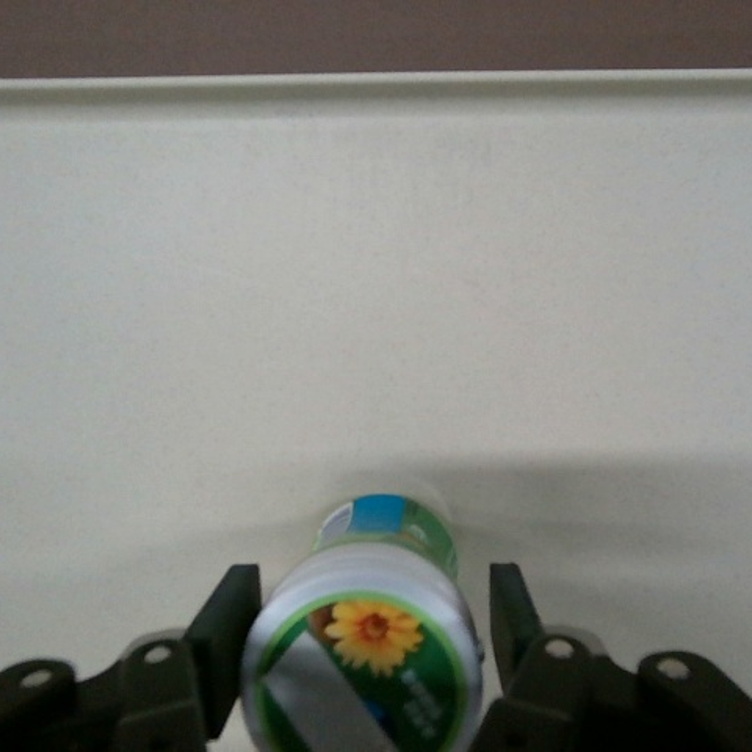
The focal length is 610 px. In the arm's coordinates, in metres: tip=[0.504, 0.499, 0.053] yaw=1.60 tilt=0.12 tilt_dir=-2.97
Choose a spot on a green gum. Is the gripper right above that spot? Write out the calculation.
Green gum: at (367, 658)
Going straight down, the gripper lands at: (376, 584)
Offset right in the picture ~ 0.000 m
Offset up in the picture ~ -0.007 m
Picture right, in the arm's axes = (cos(yaw), sin(yaw)) = (cos(1.60), sin(1.60)) = (-0.029, 1.000)
Picture up, in the arm's axes = (-sin(yaw), cos(yaw)) = (-1.000, -0.029)
Move = offset right * picture right + offset up * picture up = 0.000 * (-0.029, 1.000) + (-0.007) * (-1.000, -0.029) = (0.007, 0.000) m
New position = tip + move = (0.504, 0.499) + (0.007, 0.000) = (0.511, 0.499) m
Distance to move = sqrt(0.007**2 + 0.000**2) = 0.007 m
Lined up (within 0.02 m)? 0.007 < 0.02, so yes
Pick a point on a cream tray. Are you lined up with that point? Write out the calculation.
Cream tray: at (376, 235)
Going straight down, the gripper lands at: (376, 584)
Offset right in the picture ~ -0.002 m
Offset up in the picture ~ 0.102 m
Picture right, in the arm's axes = (cos(yaw), sin(yaw)) = (cos(1.60), sin(1.60)) = (-0.029, 1.000)
Picture up, in the arm's axes = (-sin(yaw), cos(yaw)) = (-1.000, -0.029)
Move = offset right * picture right + offset up * picture up = -0.002 * (-0.029, 1.000) + 0.102 * (-1.000, -0.029) = (-0.102, -0.005) m
New position = tip + move = (0.504, 0.499) + (-0.102, -0.005) = (0.402, 0.494) m
Distance to move = sqrt((-0.102)**2 + (-0.005)**2) = 0.102 m
Lined up (within 0.02 m)? 0.102 >= 0.02, so no
